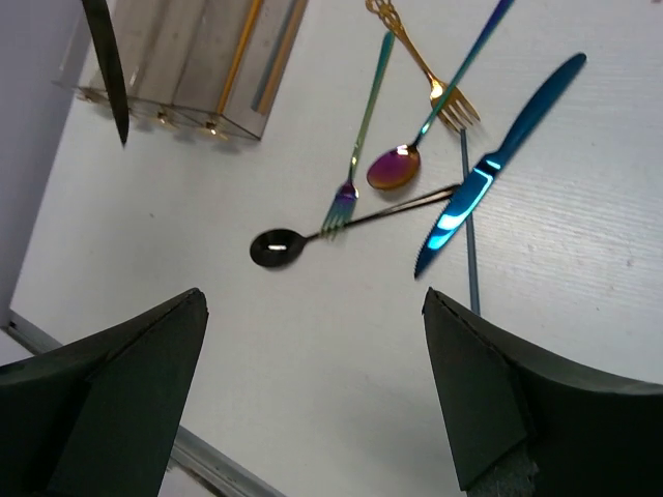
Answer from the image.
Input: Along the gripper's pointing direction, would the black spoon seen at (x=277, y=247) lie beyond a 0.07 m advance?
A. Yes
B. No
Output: A. Yes
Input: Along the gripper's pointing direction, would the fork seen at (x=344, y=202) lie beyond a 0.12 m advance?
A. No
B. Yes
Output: B. Yes
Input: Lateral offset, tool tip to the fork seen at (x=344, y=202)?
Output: right 1.7 cm
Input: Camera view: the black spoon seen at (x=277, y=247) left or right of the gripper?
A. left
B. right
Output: A. left
